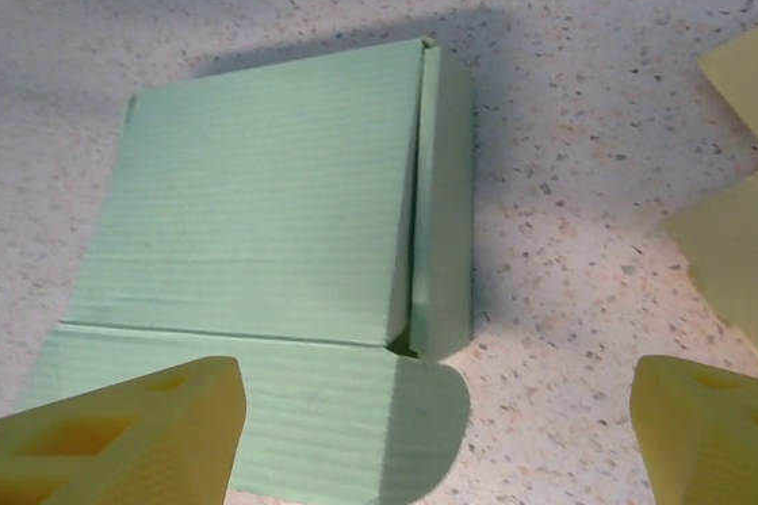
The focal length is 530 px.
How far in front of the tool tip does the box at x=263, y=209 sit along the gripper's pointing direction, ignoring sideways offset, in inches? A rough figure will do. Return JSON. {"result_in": 4}
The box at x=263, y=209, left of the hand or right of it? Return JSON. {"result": "left"}
